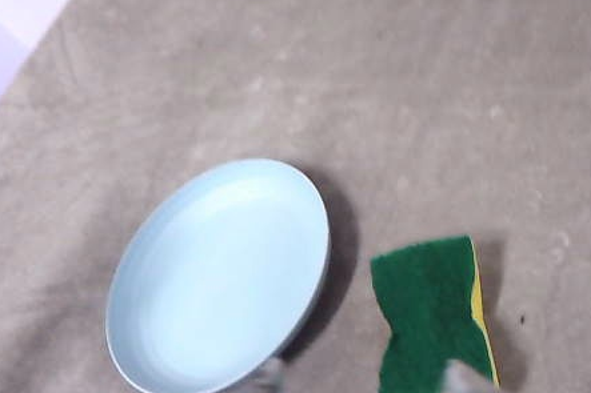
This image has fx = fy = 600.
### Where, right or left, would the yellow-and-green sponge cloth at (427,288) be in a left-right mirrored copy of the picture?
left

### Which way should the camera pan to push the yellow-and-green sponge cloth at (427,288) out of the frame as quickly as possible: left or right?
left

